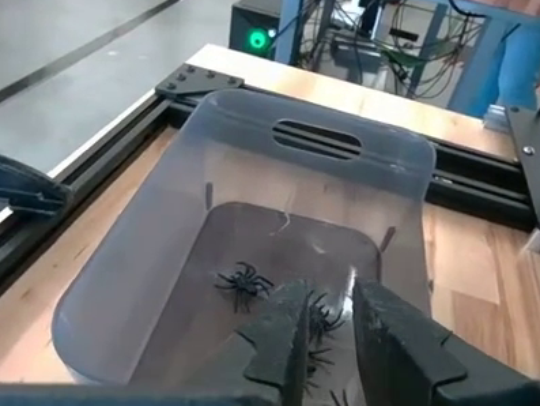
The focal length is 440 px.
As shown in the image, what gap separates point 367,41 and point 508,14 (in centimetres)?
123.8

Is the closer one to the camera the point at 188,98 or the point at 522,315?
the point at 522,315

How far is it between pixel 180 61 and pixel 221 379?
2.674 meters

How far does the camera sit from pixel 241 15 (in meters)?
1.782

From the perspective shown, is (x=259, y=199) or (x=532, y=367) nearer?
(x=532, y=367)

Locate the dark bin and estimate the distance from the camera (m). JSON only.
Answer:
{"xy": [265, 206], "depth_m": 0.318}

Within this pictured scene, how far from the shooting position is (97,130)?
191.5 cm

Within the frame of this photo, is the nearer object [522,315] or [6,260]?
[6,260]

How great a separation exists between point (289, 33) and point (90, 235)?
3.911 ft

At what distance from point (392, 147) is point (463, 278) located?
0.104 meters

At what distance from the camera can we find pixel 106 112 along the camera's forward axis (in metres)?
2.037

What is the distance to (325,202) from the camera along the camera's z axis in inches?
12.29

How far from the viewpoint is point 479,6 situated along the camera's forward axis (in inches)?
45.82

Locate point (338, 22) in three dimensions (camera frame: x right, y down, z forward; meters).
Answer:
(0.378, -0.990, 2.446)

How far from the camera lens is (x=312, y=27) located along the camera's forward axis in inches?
90.39

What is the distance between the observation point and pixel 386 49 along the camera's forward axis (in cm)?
226.5

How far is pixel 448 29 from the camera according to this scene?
2.407 m

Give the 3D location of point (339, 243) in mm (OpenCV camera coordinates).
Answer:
(47, 27, 297)
